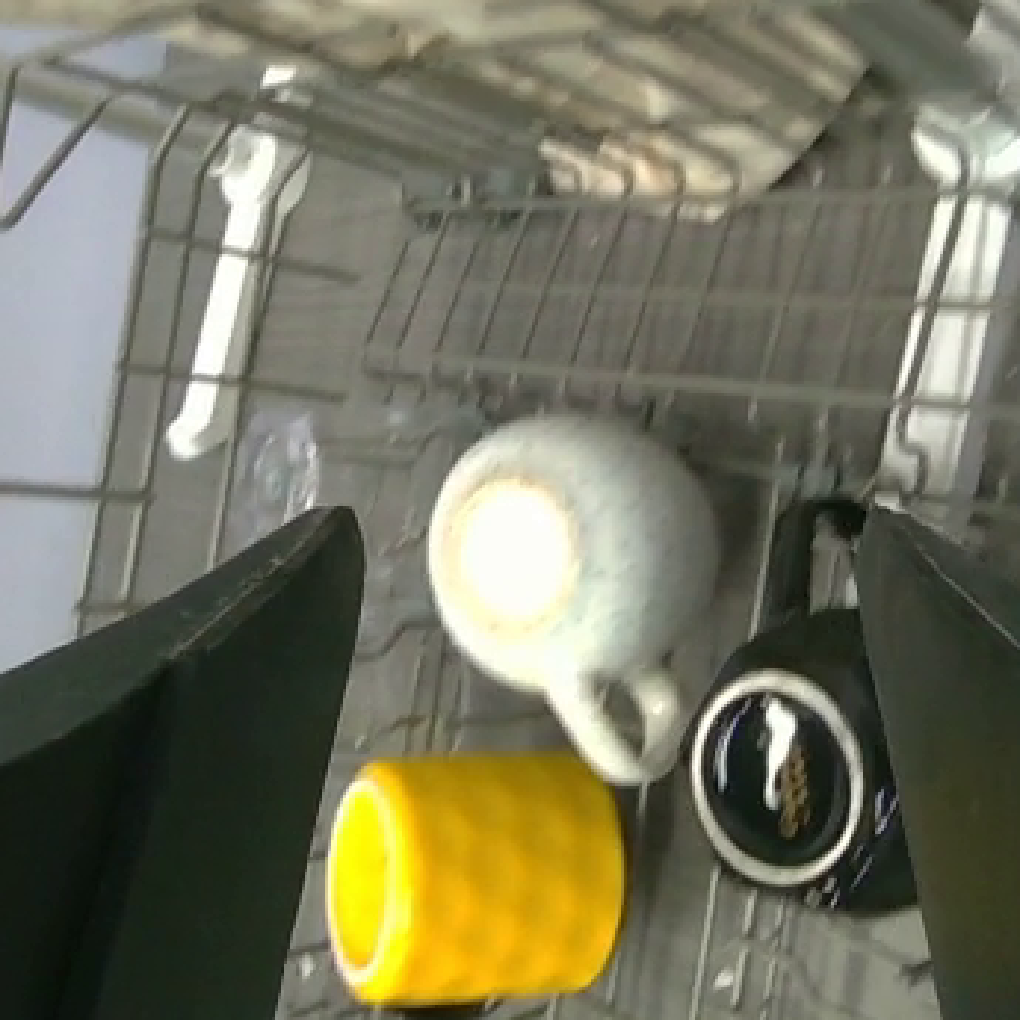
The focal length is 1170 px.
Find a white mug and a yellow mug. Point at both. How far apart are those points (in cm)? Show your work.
White mug: at (569, 530), depth ≈ 36.7 cm
Yellow mug: at (477, 864), depth ≈ 39.7 cm
Offset in the image plane ≈ 12.3 cm
Depth offset = 39.7 - 36.7 = 3.0 cm
Total distance = √(offset in the image plane² + depth offset²) = √(12.3² + 3.0²) = 12.7 cm
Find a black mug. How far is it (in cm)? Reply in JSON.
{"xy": [787, 755], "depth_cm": 26.7}
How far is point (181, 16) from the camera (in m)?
0.324
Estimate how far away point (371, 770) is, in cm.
42.1
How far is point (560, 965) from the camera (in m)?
0.416
